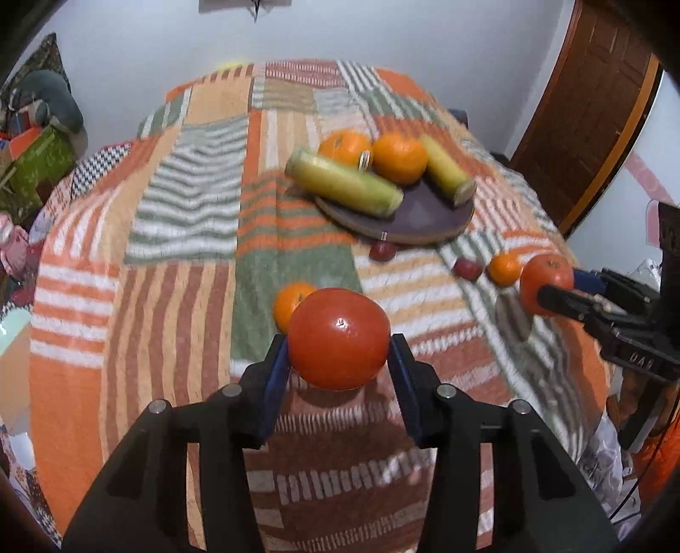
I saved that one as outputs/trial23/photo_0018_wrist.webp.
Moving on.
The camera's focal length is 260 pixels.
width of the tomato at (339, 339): 4.6cm
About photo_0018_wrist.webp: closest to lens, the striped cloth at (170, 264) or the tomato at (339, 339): The tomato
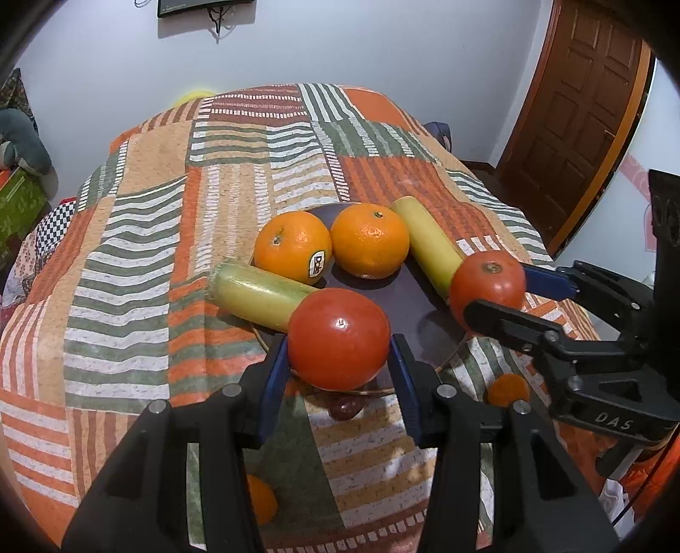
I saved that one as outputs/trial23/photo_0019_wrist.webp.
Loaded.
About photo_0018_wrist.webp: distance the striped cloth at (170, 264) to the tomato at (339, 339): 18.9cm
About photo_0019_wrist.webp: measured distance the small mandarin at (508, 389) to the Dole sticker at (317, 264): 17.3cm
